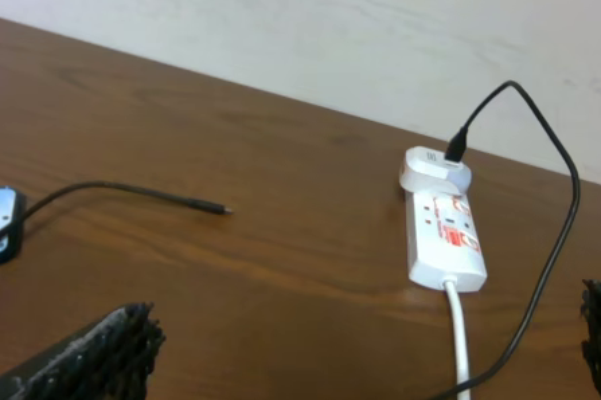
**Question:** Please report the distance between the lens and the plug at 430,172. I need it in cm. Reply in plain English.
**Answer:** The plug at 430,172 has a depth from the camera of 43.2 cm.

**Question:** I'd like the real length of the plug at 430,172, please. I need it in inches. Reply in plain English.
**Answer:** Measured end to end, the plug at 430,172 is approximately 2.8 in.

